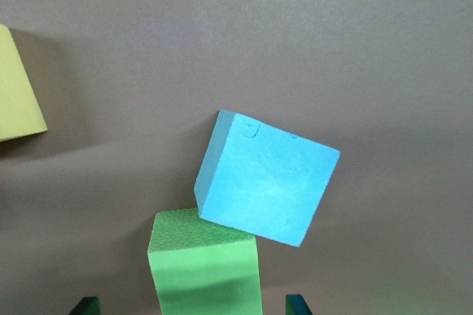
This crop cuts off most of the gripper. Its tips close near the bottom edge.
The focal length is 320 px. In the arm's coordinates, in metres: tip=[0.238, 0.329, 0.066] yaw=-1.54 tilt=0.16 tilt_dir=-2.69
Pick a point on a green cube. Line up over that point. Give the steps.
Green cube: at (205, 274)
Spot straight below the gripper: (193, 289)
Offset right in the image ≈ 0.007 m
Offset up in the image ≈ 0.009 m
Image right, in the arm's axes = (cos(yaw), sin(yaw)) = (cos(-1.54), sin(-1.54)) = (0.031, -1.000)
Image up, in the arm's axes = (-sin(yaw), cos(yaw)) = (1.000, 0.031)
Move = offset right · image right + offset up · image up = 0.007 · (0.031, -1.000) + 0.009 · (1.000, 0.031) = (0.009, -0.007) m
Goal = tip + move = (0.238, 0.329) + (0.009, -0.007) = (0.247, 0.322) m
Length of the move = √(0.009² + (-0.007)²) = 0.011 m
Lined up before the move (within 0.02 m)? 0.011 < 0.02, so yes
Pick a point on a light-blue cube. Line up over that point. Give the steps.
Light-blue cube: at (269, 177)
Spot straight below the gripper: (193, 289)
Offset right in the image ≈ 0.041 m
Offset up in the image ≈ 0.063 m
Image right, in the arm's axes = (cos(yaw), sin(yaw)) = (cos(-1.54), sin(-1.54)) = (0.031, -1.000)
Image up, in the arm's axes = (-sin(yaw), cos(yaw)) = (1.000, 0.031)
Move = offset right · image right + offset up · image up = 0.041 · (0.031, -1.000) + 0.063 · (1.000, 0.031) = (0.064, -0.039) m
Goal = tip + move = (0.238, 0.329) + (0.064, -0.039) = (0.302, 0.290) m
Length of the move = √(0.064² + (-0.039)²) = 0.075 m
Lined up before the move (within 0.02 m)? 0.075 ≥ 0.02, so no
